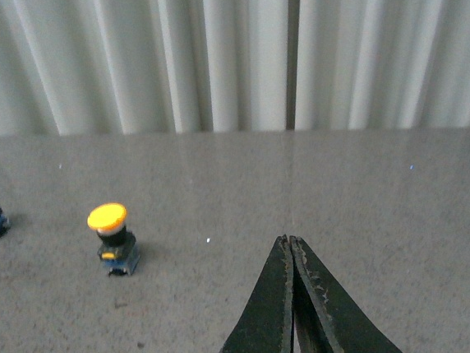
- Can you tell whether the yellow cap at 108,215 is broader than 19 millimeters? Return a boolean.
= True
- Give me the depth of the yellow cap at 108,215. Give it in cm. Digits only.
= 33.6
